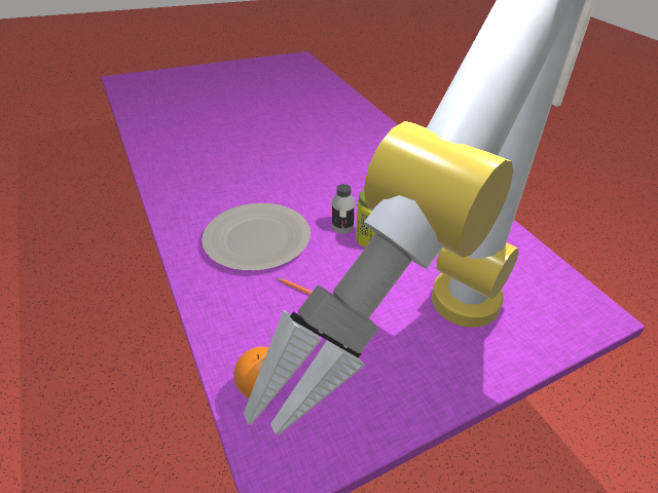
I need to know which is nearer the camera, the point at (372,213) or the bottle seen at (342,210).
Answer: The point at (372,213)
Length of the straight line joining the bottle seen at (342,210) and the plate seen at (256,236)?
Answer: Roughly 192 mm
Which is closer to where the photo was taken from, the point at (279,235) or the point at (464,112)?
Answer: The point at (464,112)
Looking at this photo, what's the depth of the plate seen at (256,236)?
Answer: Roughly 1027 mm
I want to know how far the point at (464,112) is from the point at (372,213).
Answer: Roughly 126 mm
